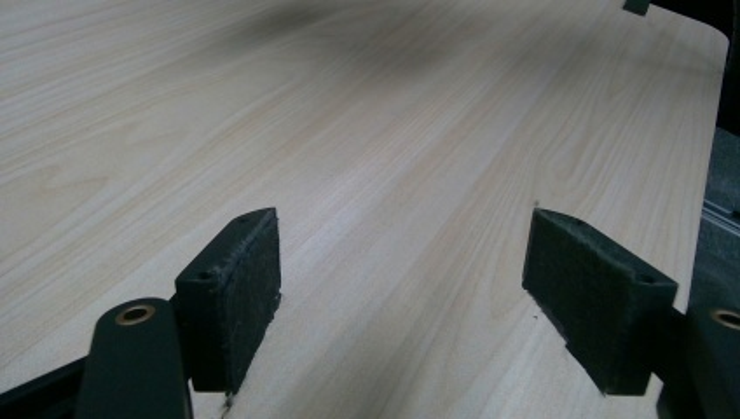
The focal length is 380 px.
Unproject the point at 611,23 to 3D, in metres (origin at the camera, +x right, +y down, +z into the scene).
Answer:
(0.209, -0.161, 0.325)

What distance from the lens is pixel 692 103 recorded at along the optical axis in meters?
0.263

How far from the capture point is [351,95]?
0.223 m

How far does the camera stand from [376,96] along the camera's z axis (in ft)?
0.739

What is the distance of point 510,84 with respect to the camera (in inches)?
9.83

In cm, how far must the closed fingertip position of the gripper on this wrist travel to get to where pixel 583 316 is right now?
5.2

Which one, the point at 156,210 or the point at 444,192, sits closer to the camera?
the point at 156,210

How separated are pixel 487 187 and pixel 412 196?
40mm

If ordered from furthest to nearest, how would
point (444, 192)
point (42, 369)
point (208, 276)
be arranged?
point (444, 192), point (42, 369), point (208, 276)

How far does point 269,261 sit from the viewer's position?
0.306 feet

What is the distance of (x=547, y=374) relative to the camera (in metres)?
0.139

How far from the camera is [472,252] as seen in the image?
167mm

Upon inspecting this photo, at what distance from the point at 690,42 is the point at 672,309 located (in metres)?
0.370

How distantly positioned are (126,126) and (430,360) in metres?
0.179

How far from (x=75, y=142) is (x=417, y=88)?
7.22 inches

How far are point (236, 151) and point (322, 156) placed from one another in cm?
4.2

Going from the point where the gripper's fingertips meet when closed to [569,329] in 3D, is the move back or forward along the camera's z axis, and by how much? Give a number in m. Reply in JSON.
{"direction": "back", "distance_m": 0.031}

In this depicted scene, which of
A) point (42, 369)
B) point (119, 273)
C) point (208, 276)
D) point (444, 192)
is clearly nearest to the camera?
point (208, 276)

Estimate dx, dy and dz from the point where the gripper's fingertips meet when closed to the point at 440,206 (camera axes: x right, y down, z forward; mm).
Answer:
(24, -9, 67)

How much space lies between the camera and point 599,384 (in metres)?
0.074

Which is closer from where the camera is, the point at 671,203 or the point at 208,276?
the point at 208,276

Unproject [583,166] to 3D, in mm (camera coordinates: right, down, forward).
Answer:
(119, -24, 210)

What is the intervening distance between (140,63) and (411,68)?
0.533ft

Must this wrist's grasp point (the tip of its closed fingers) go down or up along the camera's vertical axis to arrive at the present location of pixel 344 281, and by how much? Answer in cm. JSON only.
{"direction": "down", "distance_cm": 2.1}

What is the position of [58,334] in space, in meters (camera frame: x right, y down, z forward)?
(-0.105, 0.042, 0.127)

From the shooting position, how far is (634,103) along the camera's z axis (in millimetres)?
254

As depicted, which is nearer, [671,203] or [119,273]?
[119,273]
